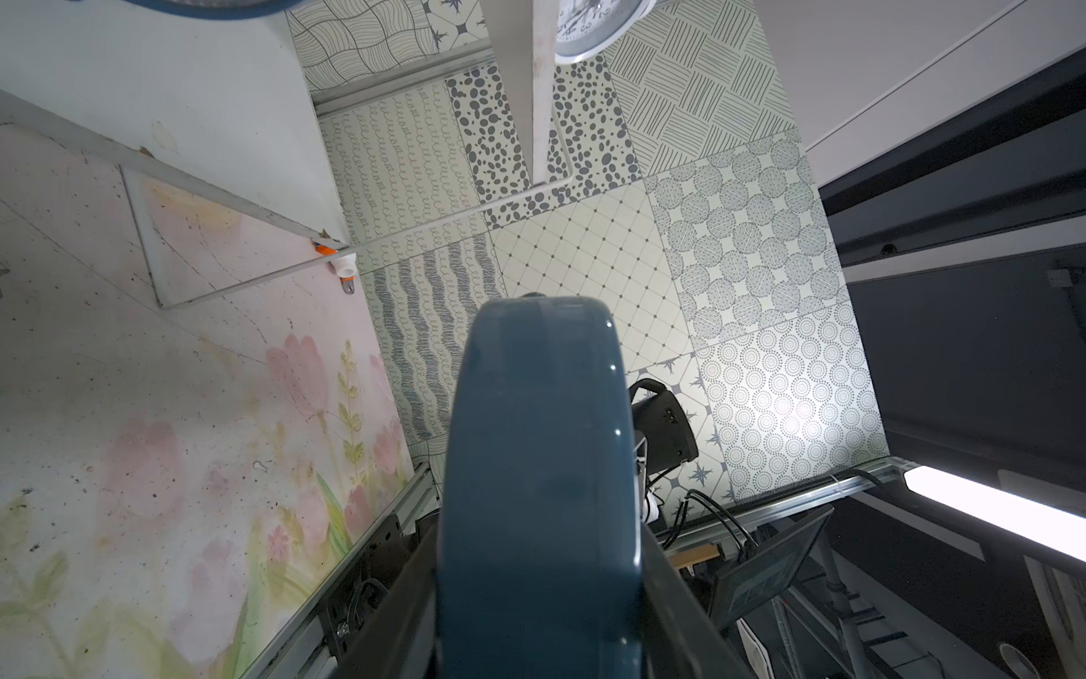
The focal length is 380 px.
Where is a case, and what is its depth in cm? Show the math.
Pixel: (538, 471)
Opposite edges: (444, 487), (636, 487)
Span in the image = 636 − 444 = 192 px
Real span ≈ 3.7 cm
Distance = focal length × real span ÷ span in the image = 380 × 3.7 ÷ 192 = 7.3 cm
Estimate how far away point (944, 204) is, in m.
2.158
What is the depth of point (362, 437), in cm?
57.2
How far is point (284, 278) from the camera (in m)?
0.495
